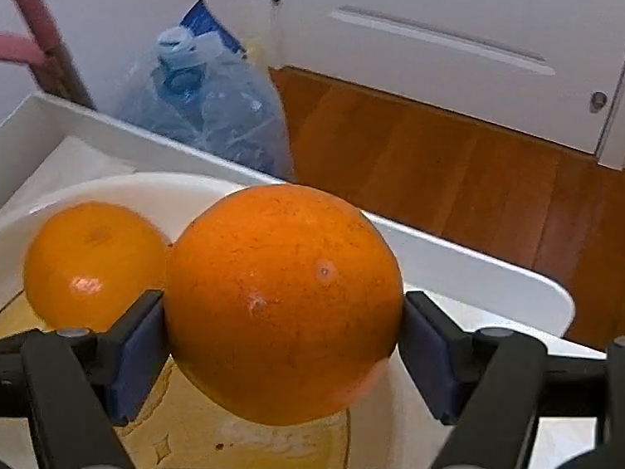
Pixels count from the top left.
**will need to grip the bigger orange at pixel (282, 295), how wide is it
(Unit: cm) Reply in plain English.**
The breadth of the bigger orange at pixel (282, 295) is about 5.0 cm.

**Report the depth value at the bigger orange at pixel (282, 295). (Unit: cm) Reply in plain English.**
The bigger orange at pixel (282, 295) lies at roughly 11.8 cm from the camera.

